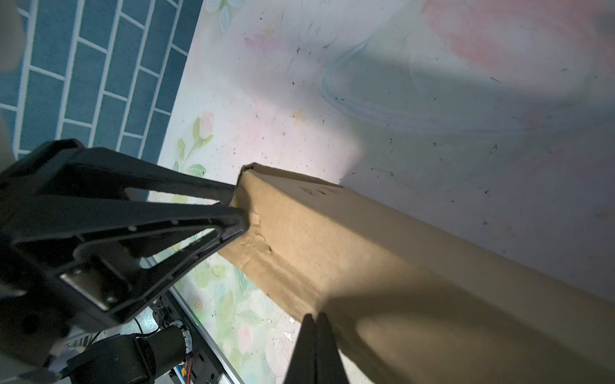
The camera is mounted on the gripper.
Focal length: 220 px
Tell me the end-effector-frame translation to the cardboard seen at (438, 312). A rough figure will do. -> Right 43mm, up 23mm, back 13mm.
